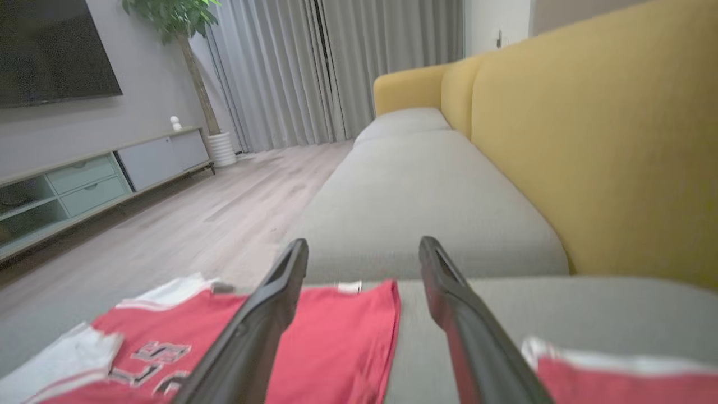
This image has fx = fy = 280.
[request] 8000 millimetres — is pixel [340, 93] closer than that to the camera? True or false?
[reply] True.
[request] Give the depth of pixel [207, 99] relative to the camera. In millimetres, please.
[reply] Maybe 2956 millimetres.
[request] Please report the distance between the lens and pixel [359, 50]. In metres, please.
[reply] It's 3.110 metres away.
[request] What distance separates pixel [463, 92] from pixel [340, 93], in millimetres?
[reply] Looks like 2276 millimetres.
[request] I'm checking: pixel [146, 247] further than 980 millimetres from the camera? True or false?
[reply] True.
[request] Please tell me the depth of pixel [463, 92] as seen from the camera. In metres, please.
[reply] Its depth is about 1.405 metres.
